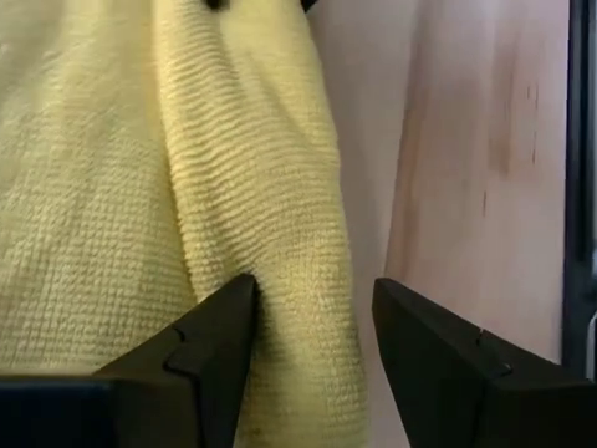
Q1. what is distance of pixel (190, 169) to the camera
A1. About 9.8 centimeters

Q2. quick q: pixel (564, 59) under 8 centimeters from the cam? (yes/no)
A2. No

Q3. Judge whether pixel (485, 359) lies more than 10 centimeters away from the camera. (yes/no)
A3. No

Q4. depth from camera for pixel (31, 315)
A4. About 8.3 centimeters

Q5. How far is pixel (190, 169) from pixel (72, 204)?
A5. About 2.8 centimeters

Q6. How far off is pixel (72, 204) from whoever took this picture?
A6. About 9.0 centimeters

